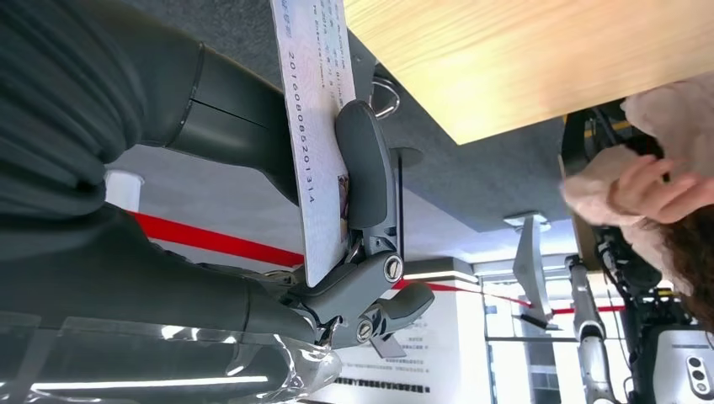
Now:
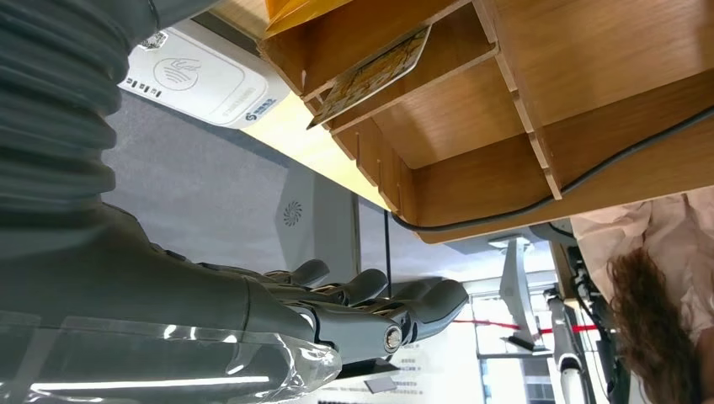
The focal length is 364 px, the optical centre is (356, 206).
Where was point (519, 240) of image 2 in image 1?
[535, 217]
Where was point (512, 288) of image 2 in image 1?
[526, 266]
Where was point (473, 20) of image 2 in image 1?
out of view
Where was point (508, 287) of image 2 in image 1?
[522, 265]
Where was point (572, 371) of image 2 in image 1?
[593, 339]
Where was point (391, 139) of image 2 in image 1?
out of view
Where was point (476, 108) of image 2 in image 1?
out of view
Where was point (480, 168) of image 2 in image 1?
out of view
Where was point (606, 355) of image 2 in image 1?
[631, 325]
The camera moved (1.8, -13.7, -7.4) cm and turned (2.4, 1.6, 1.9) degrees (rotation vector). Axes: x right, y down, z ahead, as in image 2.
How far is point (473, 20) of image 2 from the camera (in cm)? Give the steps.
Same point in image 1: out of view, so can't triangulate
Depth by eye ≈ 17.0 cm
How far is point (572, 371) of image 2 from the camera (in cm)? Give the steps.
Same point in image 1: (593, 339)
Lens distortion: small
With the camera's turn undone = (593, 339) rotated by (-2.4, -1.6, -1.9) degrees = (587, 346)
Disparity in y = 346 - 371 = -25 px
Pixels from centre = 346 - 206 = 140 px
Depth = (focal length * move down - pixels from centre * move ahead) / disparity = (364 * (-13.7) - 140 * (-7.4)) / (-25) = (-4986.8 - (-1036)) / (-25) = -3950.8 / (-25) = 158.0 cm
